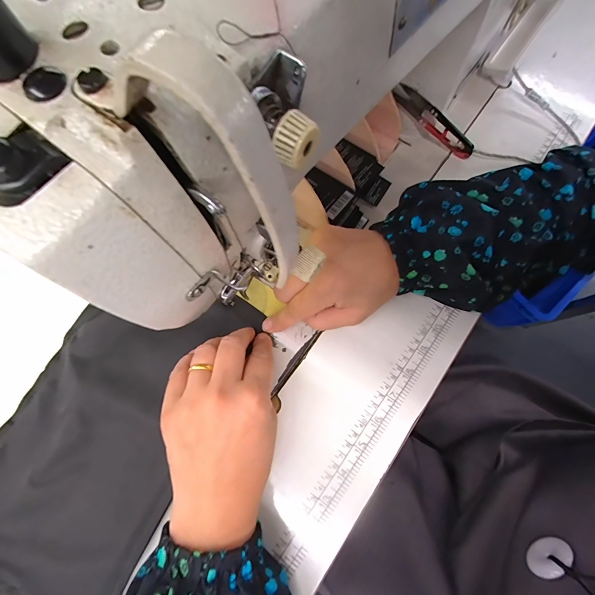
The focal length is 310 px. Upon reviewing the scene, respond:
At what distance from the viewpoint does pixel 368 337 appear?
285 mm

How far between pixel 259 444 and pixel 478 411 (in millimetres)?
342

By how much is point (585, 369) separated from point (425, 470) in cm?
102.3

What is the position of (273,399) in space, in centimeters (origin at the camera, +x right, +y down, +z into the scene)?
(-2.1, 9.1, 27.5)

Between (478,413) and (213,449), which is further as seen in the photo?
(478,413)

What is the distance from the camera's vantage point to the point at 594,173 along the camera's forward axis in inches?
9.64

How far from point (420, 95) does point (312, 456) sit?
0.350 meters

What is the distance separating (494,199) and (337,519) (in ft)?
0.949

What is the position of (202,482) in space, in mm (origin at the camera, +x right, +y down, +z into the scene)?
(-62, 120, 199)

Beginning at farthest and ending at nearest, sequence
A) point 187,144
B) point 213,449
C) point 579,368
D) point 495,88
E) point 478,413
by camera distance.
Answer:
point 579,368 > point 478,413 > point 495,88 > point 213,449 > point 187,144

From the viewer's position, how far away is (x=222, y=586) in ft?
0.588

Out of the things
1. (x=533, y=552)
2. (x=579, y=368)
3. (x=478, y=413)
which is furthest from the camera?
(x=579, y=368)

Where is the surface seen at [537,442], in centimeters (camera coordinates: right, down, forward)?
(29.1, 17.6, 37.2)

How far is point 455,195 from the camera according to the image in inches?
9.57

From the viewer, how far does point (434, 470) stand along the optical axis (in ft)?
1.245

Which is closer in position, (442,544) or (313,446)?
(313,446)

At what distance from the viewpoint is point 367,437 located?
26.4 centimetres

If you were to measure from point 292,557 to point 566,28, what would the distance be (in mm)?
640

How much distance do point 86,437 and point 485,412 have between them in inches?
17.98

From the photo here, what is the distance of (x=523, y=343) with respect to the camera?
3.490ft

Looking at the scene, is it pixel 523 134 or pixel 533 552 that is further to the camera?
pixel 523 134

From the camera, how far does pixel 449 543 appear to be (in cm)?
32.6

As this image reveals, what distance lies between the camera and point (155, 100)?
82mm
